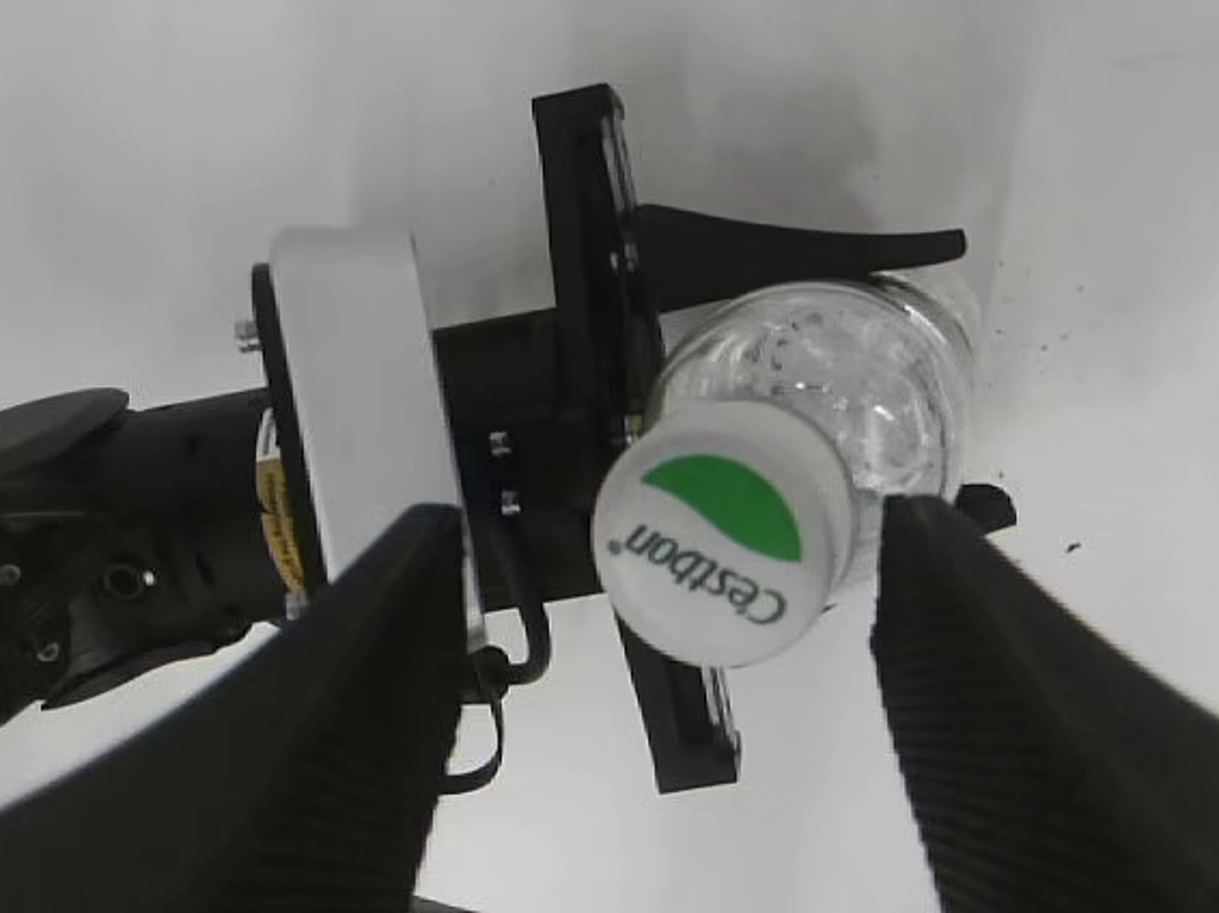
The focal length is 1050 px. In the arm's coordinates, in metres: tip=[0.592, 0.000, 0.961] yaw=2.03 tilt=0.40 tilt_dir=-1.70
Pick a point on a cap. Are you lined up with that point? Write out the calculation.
Cap: at (733, 554)
Going straight down, the gripper lands at: (682, 567)
Gap right in the picture ≈ 0.006 m
Gap up in the picture ≈ 0.003 m
Picture right, in the arm's axes = (cos(yaw), sin(yaw)) = (cos(2.03), sin(2.03)) = (-0.443, 0.896)
Picture up, in the arm's axes = (-sin(yaw), cos(yaw)) = (-0.896, -0.443)
Move = gap right × picture right + gap up × picture up = 0.006 × (-0.443, 0.896) + 0.003 × (-0.896, -0.443) = (-0.005, 0.004) m
Target = tip + move = (0.592, 0.000) + (-0.005, 0.004) = (0.587, 0.004) m
Distance to move = √((-0.005)² + 0.004²) = 0.006 m
Lined up (within 0.02 m)? 0.006 < 0.02, so yes
